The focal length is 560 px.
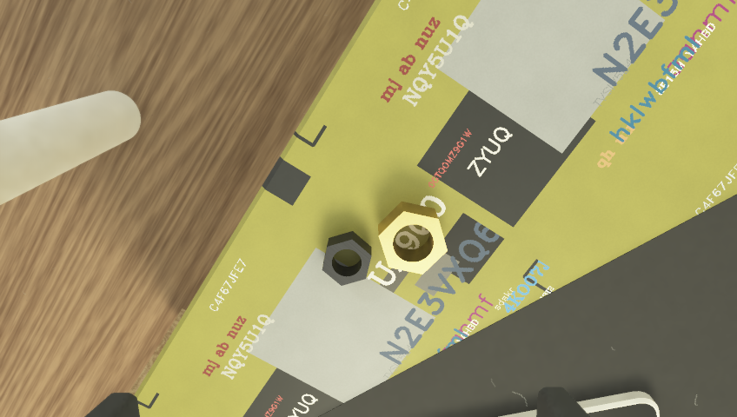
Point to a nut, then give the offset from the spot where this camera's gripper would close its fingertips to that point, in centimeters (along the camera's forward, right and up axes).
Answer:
(351, 271), offset (11.1, 0.0, 2.2)

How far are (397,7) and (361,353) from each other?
15.5 cm

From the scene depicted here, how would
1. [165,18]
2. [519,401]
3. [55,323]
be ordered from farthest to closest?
[55,323]
[165,18]
[519,401]

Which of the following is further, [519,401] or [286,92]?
[286,92]

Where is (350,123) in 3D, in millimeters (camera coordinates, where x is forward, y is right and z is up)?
(230, -7, 35)

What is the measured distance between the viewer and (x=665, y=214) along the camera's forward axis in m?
0.244

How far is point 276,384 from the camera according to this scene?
0.887 feet

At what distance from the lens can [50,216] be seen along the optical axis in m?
1.043

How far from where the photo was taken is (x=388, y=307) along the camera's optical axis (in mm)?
257

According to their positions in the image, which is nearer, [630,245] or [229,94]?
[630,245]

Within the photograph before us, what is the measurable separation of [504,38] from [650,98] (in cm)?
6.5

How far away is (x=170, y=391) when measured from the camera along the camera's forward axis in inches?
10.68

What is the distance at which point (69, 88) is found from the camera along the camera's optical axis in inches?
38.10

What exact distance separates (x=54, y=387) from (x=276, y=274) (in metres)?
1.150

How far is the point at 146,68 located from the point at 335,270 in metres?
0.847

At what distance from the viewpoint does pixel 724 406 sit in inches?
10.84

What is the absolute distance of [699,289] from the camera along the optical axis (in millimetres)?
255

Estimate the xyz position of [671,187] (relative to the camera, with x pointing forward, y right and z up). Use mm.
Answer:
(240, 130, 9)
